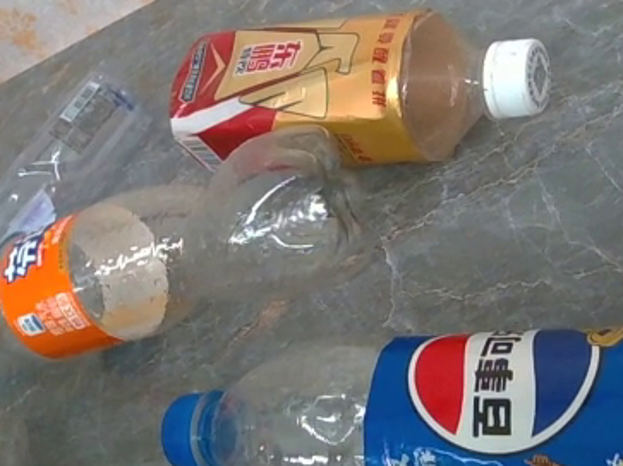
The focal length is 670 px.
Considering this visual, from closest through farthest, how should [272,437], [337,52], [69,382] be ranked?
[272,437] < [337,52] < [69,382]

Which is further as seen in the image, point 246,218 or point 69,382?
point 69,382

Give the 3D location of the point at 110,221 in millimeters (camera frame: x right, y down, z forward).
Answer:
(-92, -5, 302)

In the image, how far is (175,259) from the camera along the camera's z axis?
28.6 centimetres

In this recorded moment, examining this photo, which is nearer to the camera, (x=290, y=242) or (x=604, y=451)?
(x=604, y=451)

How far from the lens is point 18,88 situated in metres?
0.64

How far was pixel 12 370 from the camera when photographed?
393mm

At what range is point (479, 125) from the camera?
0.31 m

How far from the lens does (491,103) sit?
10.37 inches

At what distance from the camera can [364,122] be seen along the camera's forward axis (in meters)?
0.28

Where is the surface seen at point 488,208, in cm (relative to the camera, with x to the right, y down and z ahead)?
(7.3, -1.0, 28.3)

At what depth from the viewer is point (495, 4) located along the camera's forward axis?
0.35m

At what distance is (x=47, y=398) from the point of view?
14.30 inches

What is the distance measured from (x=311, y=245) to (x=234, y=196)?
0.125ft

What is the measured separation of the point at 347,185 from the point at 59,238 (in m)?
0.14

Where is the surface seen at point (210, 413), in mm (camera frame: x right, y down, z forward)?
(-37, 67, 246)

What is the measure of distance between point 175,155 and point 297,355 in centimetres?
23.7

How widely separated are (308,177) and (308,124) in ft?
0.12

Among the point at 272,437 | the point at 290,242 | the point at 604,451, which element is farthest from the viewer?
the point at 290,242

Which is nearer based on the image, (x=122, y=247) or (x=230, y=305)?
(x=122, y=247)

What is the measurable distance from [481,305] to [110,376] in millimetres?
196

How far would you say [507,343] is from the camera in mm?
194

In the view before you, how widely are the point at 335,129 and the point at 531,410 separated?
153mm
